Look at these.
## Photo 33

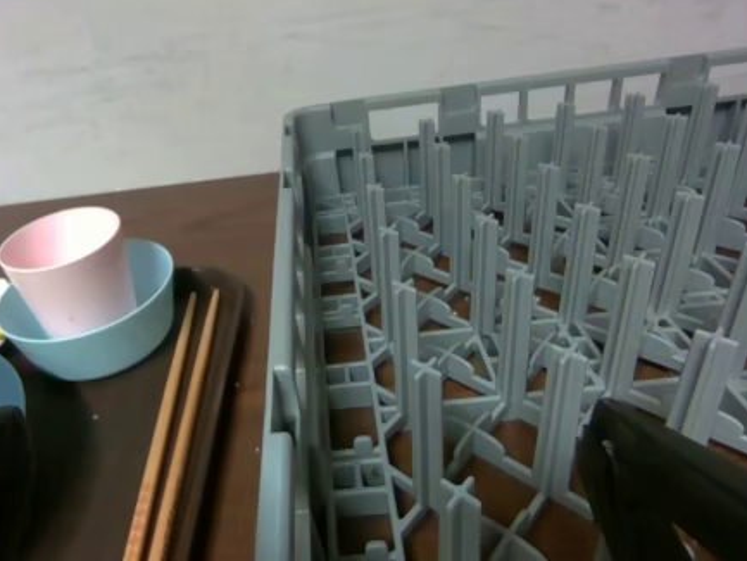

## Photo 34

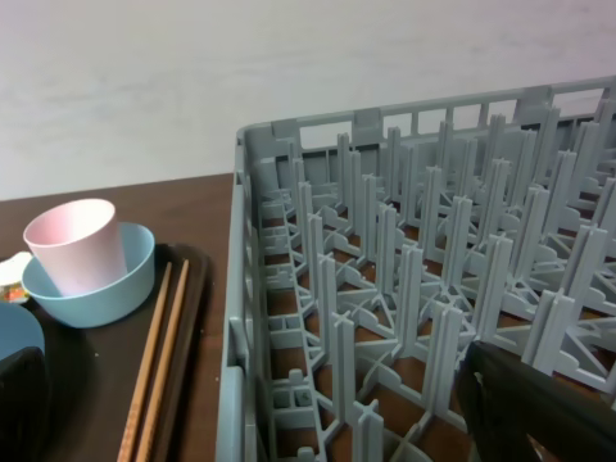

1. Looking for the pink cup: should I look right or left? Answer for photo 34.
left
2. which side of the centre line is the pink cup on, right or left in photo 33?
left
